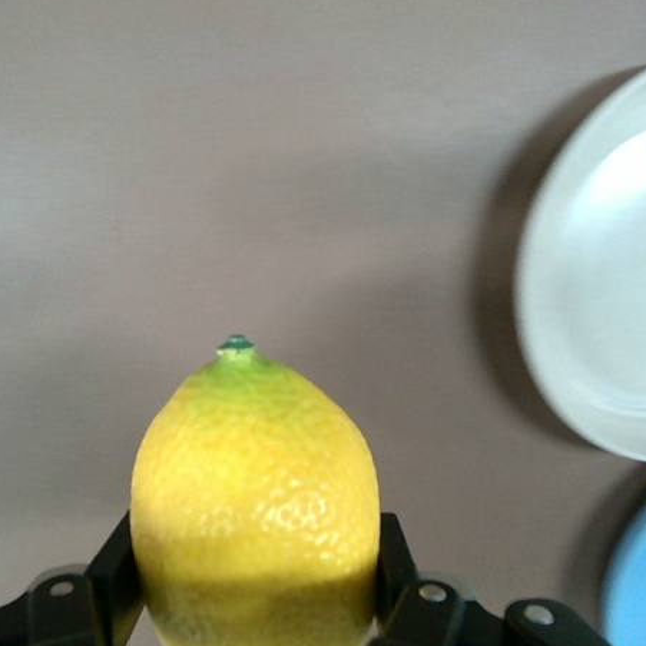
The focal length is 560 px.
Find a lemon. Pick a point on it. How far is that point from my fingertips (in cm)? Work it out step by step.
Where the fingertips would meet: pixel (261, 552), depth ≈ 16.4 cm
Lemon: pixel (255, 514), depth ≈ 11.5 cm
Forward = object depth - fingertip depth = 11.5 - 16.4 = -4.9 cm
Right of the fingertips ≈ 0.2 cm
Down from the fingertips ≈ -2.7 cm
Total distance = sqrt(forward^2 + right^2 + down^2) = sqrt((-4.9)^2 + 0.2^2 + (-2.7)^2) = 5.6 cm
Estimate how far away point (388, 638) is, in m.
0.092
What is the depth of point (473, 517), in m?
0.306
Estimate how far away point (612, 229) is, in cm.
26.5
